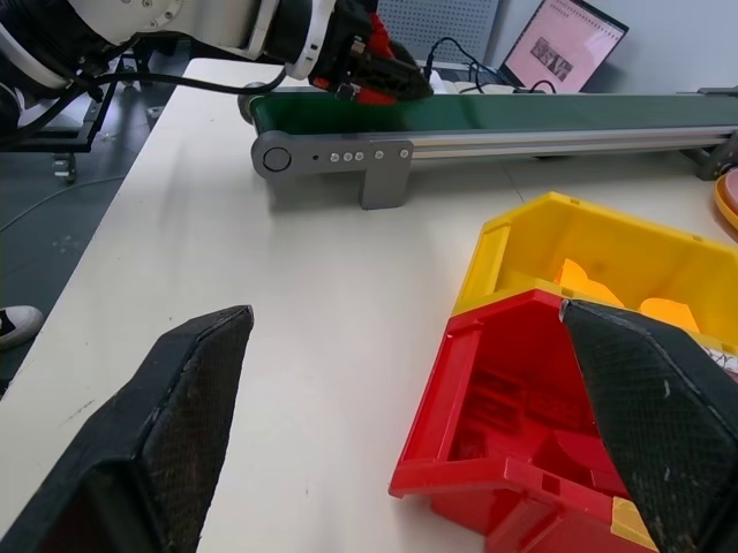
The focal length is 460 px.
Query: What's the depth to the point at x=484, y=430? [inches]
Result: approx. 10.3 in
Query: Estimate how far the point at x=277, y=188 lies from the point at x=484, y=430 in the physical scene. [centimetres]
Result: approx. 29.3 cm
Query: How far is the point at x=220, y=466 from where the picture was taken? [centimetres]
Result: approx. 8.1 cm
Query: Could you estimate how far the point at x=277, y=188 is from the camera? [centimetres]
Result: approx. 44.0 cm
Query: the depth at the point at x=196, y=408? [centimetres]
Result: approx. 7.0 cm
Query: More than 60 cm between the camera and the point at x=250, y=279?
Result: no
